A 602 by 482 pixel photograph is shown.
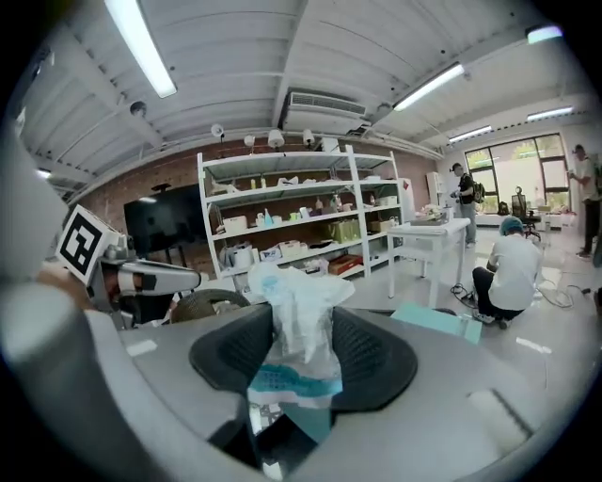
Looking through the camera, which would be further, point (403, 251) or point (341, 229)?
point (341, 229)

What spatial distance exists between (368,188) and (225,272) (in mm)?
2672

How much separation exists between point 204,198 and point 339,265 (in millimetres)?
1927

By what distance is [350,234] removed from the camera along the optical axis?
1.936m

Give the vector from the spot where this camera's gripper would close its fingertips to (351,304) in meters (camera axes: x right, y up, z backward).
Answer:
(0.545, -0.705, -1.373)

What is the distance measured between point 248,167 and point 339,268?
1.836 metres

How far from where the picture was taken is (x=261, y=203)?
2.105 m

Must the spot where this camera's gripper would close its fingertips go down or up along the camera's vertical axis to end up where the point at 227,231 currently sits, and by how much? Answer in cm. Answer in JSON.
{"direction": "up", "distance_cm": 12.6}

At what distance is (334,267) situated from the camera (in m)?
1.948

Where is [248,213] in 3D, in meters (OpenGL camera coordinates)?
(-0.837, 0.374, -2.057)

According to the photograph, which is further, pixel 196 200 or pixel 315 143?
pixel 315 143

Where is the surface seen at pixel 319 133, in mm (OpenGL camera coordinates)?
(282, 1917, -2250)

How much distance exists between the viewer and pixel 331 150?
5.906ft

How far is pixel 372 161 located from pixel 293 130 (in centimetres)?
144.9

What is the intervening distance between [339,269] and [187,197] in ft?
7.160

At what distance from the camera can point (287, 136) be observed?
2133 millimetres

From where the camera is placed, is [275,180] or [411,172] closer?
[275,180]

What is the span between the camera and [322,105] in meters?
1.570

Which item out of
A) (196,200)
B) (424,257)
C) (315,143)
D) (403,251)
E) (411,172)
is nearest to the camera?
(424,257)

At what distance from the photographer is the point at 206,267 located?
193.9 centimetres

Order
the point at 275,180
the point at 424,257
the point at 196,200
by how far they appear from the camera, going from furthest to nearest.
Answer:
1. the point at 275,180
2. the point at 196,200
3. the point at 424,257

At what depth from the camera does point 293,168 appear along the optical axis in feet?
6.939

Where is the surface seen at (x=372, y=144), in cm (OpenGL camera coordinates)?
(157.4, 212.9, -271.0)

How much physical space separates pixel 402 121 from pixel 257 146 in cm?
314.2

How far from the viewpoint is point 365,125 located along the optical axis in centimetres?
217.5

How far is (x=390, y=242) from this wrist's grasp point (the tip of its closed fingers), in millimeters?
1502

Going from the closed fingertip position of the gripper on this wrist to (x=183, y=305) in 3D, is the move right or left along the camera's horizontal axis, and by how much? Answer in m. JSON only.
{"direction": "left", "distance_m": 0.719}
